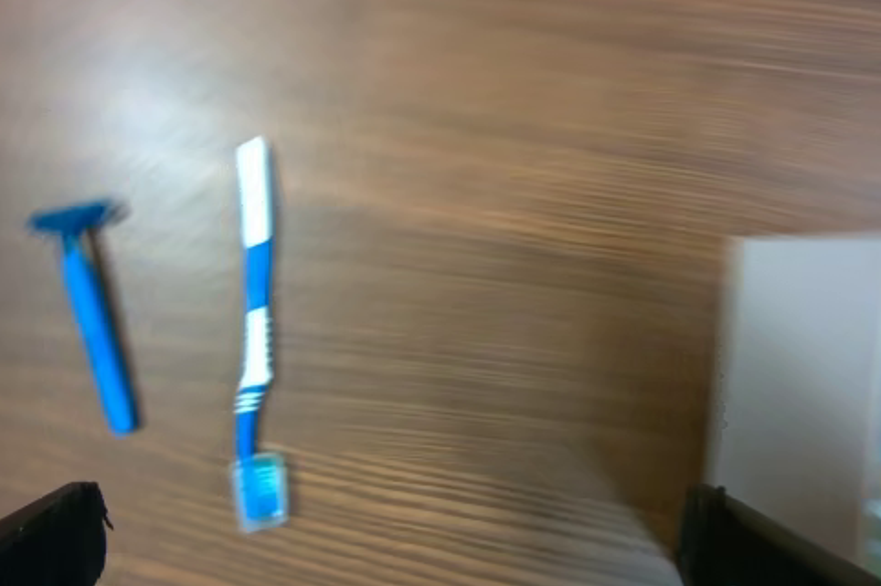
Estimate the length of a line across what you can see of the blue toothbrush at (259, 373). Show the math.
True size ≈ 19.2 cm
Opposite edges: (259, 137), (259, 528)
Apparent size = 528 − 137 = 391 px
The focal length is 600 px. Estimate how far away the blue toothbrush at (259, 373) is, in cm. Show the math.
Distance from the camera = focal length × true size / apparent size = 600 × 19.2 / 391 = 29.5 cm
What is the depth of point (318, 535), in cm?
30.2
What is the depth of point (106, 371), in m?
0.28
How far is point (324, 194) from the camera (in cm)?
28.7
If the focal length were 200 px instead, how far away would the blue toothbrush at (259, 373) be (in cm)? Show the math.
Distance from the camera = focal length × true size / apparent size = 200 × 19.2 / 391 = 9.8 cm
